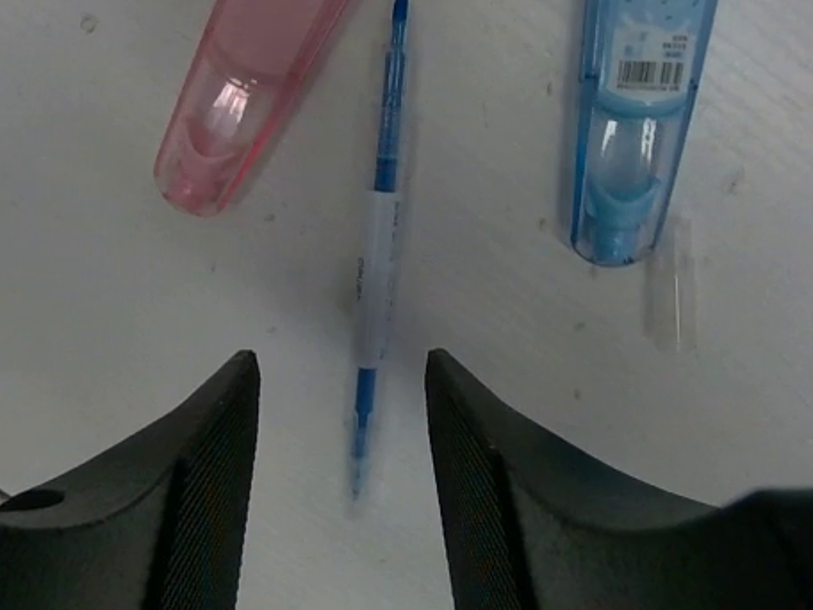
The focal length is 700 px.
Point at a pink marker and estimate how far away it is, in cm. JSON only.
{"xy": [273, 34], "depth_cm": 15.5}
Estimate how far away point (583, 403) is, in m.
0.19
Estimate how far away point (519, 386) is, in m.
0.19
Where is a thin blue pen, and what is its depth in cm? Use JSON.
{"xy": [377, 230], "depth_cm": 17.2}
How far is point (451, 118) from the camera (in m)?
0.17
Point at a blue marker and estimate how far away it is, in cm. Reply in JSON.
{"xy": [651, 43], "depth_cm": 14.4}
